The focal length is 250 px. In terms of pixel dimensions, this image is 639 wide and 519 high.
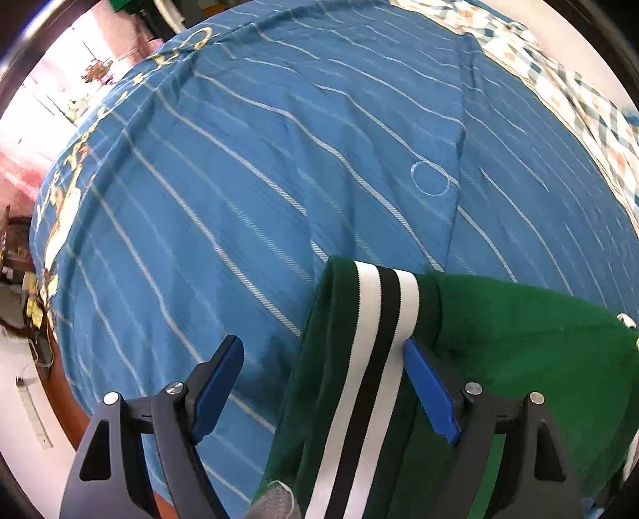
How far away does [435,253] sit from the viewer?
0.514 ft

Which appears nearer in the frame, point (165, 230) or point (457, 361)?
point (457, 361)

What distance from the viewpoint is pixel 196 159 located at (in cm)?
18.3

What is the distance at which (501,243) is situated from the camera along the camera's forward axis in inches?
6.36

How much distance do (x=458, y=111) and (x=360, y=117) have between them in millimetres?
112

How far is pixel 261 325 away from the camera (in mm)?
152

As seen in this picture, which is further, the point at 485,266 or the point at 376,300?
the point at 485,266

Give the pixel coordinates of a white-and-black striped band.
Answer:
(380, 339)

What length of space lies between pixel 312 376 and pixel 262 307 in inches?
2.19

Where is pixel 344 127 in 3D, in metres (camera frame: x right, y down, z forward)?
(0.019, -0.120, 0.180)

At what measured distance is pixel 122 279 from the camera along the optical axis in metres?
0.161

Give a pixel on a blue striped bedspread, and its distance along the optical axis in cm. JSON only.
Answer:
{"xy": [260, 180], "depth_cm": 17.3}

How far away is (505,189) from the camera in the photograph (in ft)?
0.562

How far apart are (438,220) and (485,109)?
19.1 cm

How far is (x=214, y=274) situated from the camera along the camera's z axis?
16.1 centimetres

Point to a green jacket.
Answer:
(531, 359)

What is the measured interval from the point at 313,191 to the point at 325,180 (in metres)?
0.013

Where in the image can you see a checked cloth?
(579, 100)

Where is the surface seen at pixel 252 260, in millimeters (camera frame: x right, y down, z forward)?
(-47, -7, 161)

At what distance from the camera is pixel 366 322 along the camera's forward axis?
12.3cm

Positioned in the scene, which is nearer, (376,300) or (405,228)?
(376,300)
